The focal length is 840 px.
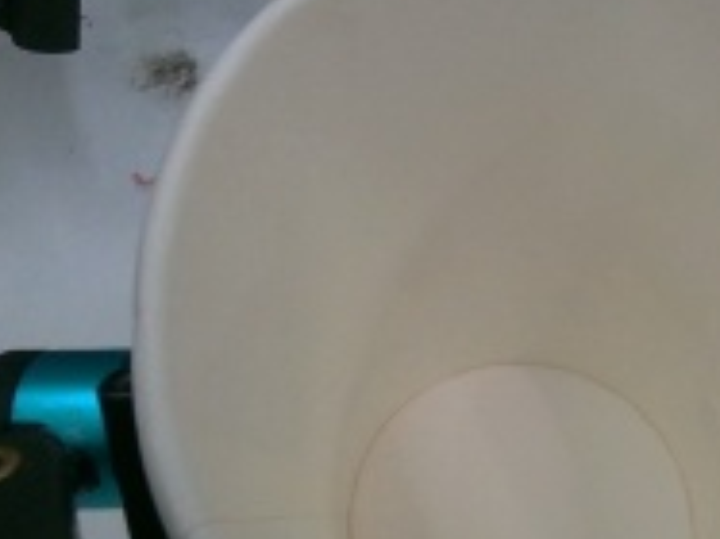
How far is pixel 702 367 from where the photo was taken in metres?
0.100

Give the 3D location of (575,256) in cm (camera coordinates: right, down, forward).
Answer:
(2.7, -0.2, 10.2)

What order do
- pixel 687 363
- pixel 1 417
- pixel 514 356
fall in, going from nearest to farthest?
pixel 1 417 < pixel 687 363 < pixel 514 356

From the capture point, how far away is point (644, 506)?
0.113 m

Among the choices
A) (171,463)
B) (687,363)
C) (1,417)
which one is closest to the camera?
(171,463)

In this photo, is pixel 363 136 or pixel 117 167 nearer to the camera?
pixel 363 136

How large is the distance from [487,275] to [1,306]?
18.8 centimetres

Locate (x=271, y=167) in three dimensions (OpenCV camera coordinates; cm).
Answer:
(-0.8, -0.9, 7.9)

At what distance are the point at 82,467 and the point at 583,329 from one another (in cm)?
6.7

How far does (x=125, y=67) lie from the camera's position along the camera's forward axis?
0.323 metres

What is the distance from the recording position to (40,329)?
24.7 centimetres

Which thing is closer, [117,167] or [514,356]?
[514,356]

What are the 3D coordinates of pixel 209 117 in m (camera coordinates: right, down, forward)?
(-0.012, -0.012, 0.072)

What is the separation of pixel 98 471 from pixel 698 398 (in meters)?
0.072

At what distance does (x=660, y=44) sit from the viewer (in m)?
0.080

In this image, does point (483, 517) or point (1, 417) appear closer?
point (1, 417)

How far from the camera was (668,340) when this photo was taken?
0.344 feet

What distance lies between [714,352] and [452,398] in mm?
41

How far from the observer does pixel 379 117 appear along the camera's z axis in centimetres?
8.6

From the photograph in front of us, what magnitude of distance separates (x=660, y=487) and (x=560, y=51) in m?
0.065

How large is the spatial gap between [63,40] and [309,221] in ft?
0.566

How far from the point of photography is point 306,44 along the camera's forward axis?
78mm

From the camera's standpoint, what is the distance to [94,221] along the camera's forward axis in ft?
0.897
